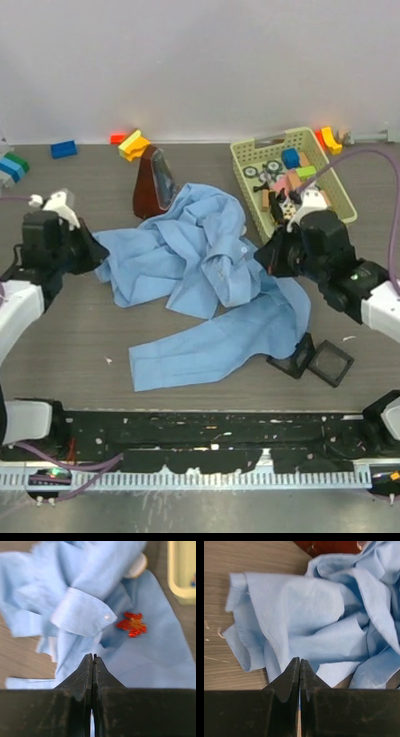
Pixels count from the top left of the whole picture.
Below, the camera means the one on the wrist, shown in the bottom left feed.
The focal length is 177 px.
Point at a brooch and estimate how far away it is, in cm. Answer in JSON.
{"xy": [131, 624], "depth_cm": 27.4}
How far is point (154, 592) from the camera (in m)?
0.271
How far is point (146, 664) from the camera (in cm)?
26.6
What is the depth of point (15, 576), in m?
0.363
